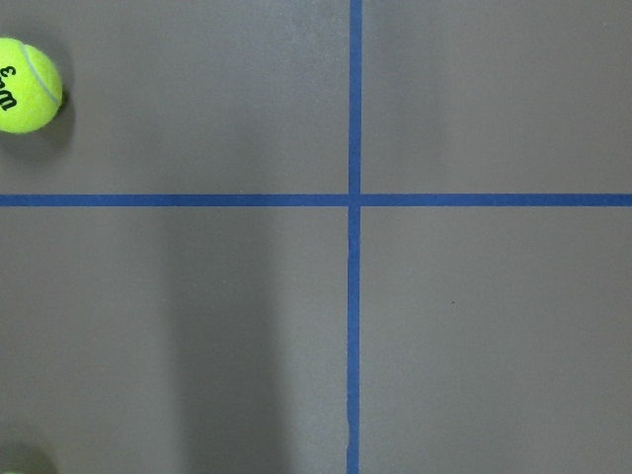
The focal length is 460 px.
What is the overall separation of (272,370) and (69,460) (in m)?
0.189

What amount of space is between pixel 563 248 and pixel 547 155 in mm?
77

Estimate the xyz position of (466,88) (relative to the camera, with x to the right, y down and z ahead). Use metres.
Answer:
(0.123, -0.120, 0.371)

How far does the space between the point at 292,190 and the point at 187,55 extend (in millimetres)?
141

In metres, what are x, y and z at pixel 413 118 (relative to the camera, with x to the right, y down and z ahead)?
(0.079, -0.096, 0.372)

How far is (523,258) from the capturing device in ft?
1.221

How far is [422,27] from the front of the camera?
0.371 metres

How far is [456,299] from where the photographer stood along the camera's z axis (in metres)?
0.374

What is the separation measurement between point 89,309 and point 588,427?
42.5 cm

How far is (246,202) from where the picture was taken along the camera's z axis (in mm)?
377

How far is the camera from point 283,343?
14.88 inches

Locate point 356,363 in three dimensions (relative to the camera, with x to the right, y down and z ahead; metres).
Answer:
(0.034, 0.106, 0.377)

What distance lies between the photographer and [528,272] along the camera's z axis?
1.221ft

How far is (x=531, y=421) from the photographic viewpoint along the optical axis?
1.228ft

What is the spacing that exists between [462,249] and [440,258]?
0.019m

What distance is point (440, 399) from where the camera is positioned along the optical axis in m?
0.375

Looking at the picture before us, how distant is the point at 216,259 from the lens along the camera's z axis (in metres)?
0.378

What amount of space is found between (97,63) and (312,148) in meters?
0.192
